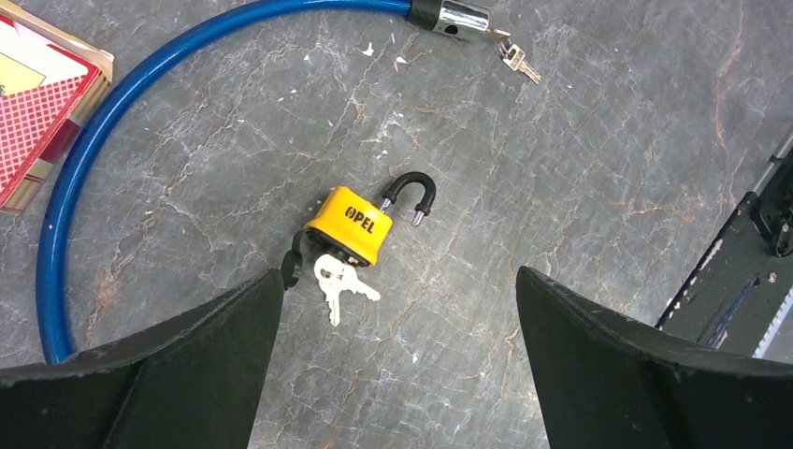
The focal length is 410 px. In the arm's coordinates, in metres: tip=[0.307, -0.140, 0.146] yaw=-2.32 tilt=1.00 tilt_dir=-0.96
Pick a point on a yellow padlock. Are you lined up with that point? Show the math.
Yellow padlock: pixel (353, 224)
Spot straight below the gripper: (343, 270)
Offset right in the picture: about 0.005 m
Offset up in the picture: about 0.029 m
Picture right, in the arm's axes = (cos(yaw), sin(yaw)) = (cos(-2.32), sin(-2.32)) = (-0.681, -0.732)
Picture up, in the arm's axes = (-sin(yaw), cos(yaw)) = (0.732, -0.681)
Move = offset right * picture right + offset up * picture up = 0.005 * (-0.681, -0.732) + 0.029 * (0.732, -0.681) = (0.018, -0.023) m
New position = tip + move = (0.307, -0.140) + (0.018, -0.023) = (0.325, -0.163) m
Length of the move = sqrt(0.018^2 + (-0.023)^2) = 0.029 m
Lined up (within 0.02 m)? 0.029 >= 0.02, so no
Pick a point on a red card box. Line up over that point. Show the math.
Red card box: pixel (37, 122)
Spot straight below the gripper: (343, 270)
Offset right in the picture: about -0.163 m
Offset up in the picture: about 0.081 m
Picture right, in the arm's axes = (cos(yaw), sin(yaw)) = (cos(-2.32), sin(-2.32)) = (-0.681, -0.732)
Picture up, in the arm's axes = (-sin(yaw), cos(yaw)) = (0.732, -0.681)
Move = offset right * picture right + offset up * picture up = -0.163 * (-0.681, -0.732) + 0.081 * (0.732, -0.681) = (0.170, 0.064) m
New position = tip + move = (0.307, -0.140) + (0.170, 0.064) = (0.477, -0.076) m
Length of the move = sqrt(0.170^2 + 0.064^2) = 0.182 m
Already lined up (within 0.02 m)? 0.182 >= 0.02, so no
